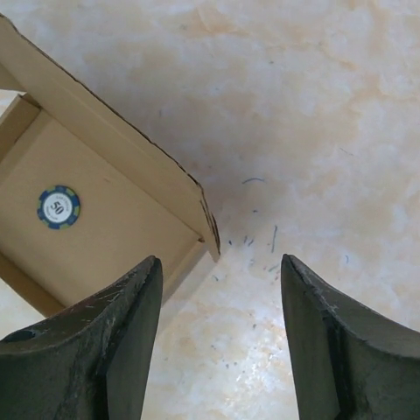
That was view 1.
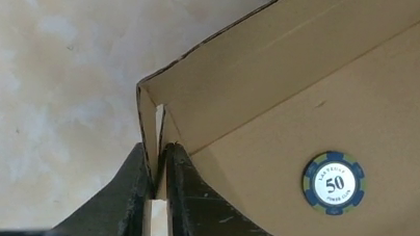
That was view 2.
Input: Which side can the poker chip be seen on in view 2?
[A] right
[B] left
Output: [A] right
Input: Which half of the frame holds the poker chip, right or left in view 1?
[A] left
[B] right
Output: [A] left
